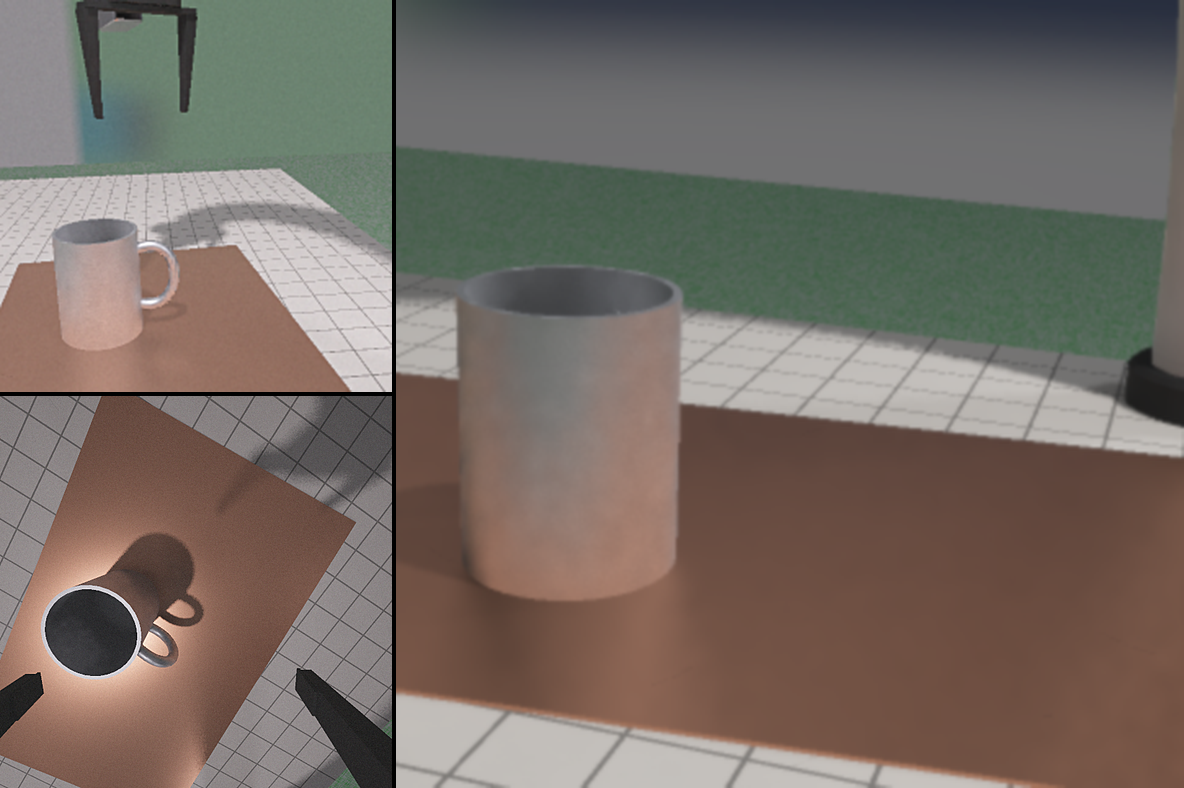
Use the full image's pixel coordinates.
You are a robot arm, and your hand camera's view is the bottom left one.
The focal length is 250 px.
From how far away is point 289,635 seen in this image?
0.977ft

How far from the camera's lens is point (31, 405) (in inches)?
9.76

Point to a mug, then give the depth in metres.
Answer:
(105, 625), 0.287 metres

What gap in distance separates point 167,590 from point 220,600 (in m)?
0.06

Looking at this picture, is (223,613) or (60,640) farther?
(223,613)

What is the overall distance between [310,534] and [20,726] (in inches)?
16.77

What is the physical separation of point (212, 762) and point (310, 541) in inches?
12.11

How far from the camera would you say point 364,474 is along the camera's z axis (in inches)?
10.27

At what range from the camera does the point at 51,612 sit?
7.61 inches

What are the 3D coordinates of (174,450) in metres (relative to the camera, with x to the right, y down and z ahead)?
(-0.022, -0.145, 0.255)

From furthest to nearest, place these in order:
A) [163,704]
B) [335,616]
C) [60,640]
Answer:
[163,704], [335,616], [60,640]

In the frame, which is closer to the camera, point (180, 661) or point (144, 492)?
point (144, 492)

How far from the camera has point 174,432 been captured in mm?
251

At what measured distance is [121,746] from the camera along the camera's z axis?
0.33m

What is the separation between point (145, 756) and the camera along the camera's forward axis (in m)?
0.33

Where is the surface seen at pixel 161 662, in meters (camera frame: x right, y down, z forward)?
(-0.030, 0.060, 0.213)

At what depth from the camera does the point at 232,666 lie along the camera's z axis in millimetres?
304
